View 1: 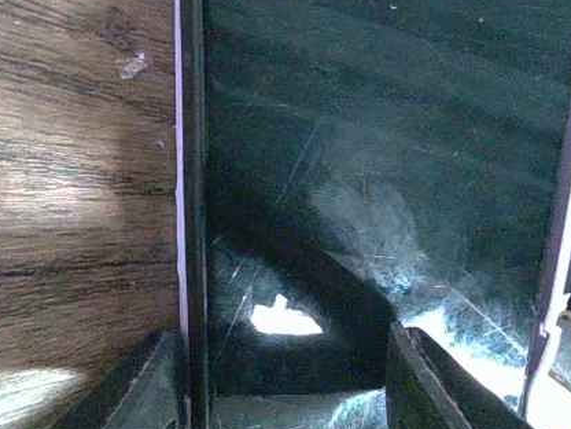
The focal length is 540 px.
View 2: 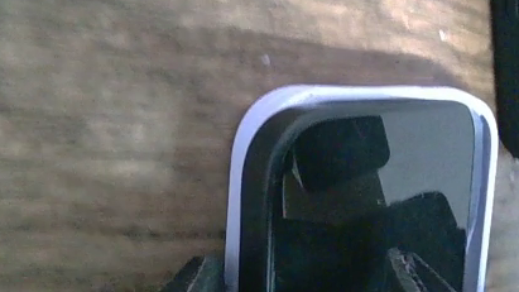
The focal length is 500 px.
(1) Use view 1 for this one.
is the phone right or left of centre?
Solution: right
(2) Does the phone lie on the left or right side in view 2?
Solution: right
